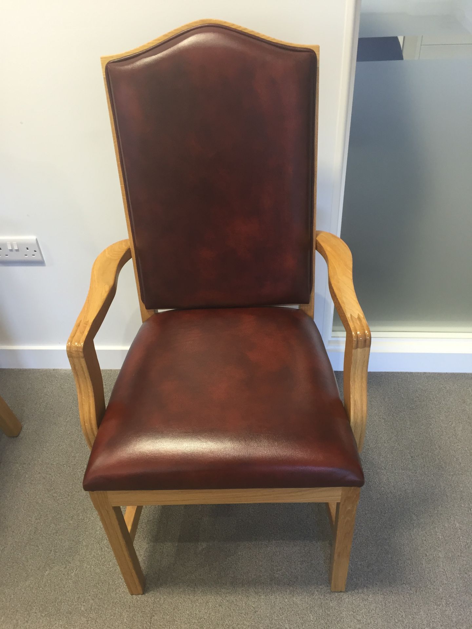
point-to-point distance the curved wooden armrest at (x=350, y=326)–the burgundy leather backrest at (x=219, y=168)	0.47 m.
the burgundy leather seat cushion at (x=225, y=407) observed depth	1.16 m.
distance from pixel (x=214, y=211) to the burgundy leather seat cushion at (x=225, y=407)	0.45 m.
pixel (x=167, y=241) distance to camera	1.36 m.
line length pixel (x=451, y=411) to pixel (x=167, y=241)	1.01 m.
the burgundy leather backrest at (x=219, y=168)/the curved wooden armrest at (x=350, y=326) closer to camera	The curved wooden armrest.
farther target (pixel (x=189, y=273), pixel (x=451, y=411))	Pixel (x=451, y=411).
